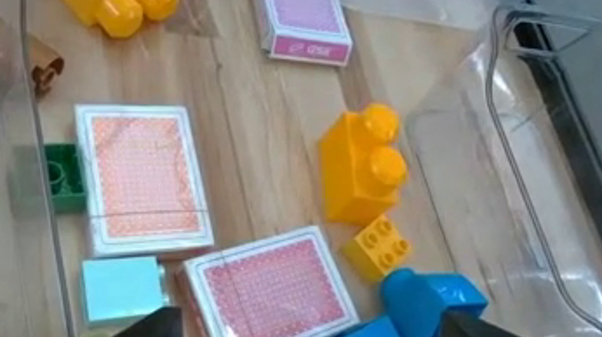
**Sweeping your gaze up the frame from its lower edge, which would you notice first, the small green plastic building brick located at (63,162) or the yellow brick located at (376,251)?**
The yellow brick.

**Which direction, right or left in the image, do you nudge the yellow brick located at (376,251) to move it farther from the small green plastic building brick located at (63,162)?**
Right.

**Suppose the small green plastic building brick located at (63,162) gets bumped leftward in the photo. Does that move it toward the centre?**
No.

